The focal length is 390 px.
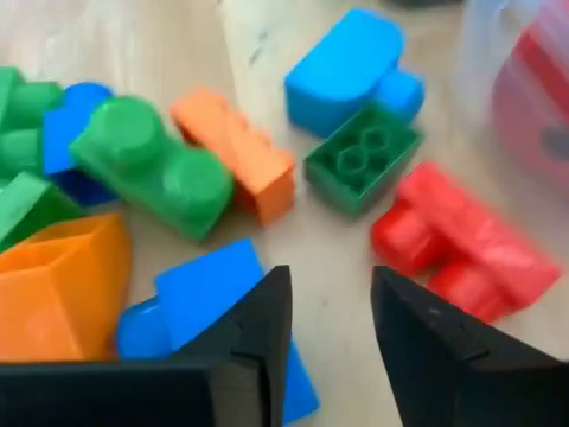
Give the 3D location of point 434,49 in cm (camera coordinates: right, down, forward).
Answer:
(9.2, -10.1, 23.3)

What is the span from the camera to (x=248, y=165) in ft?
0.527

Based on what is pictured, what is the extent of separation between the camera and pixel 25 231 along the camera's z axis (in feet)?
0.526

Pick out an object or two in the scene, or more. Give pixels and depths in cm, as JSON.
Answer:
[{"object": "orange brick", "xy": [234, 151], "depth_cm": 16.4}, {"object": "red brick", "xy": [459, 242], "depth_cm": 14.0}, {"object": "green brick", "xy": [362, 157], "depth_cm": 17.1}, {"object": "blue brick", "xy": [215, 295], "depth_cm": 13.6}]

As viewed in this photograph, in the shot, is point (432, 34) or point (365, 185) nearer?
point (365, 185)

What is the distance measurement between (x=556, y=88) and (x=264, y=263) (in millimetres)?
134

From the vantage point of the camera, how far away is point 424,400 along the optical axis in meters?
0.071

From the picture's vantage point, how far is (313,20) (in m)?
0.253

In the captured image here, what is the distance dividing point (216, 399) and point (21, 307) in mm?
113

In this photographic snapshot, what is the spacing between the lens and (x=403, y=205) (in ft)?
0.505

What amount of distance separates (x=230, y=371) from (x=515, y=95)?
173 millimetres

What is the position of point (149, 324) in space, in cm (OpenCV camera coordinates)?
(-4.8, 4.0, 13.9)

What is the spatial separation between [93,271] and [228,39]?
0.574 feet

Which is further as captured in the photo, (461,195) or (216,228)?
(216,228)

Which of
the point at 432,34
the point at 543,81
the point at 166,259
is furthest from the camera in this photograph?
the point at 432,34

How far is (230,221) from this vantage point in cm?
18.7

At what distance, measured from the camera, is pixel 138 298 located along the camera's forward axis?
0.172m

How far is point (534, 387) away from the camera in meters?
0.044
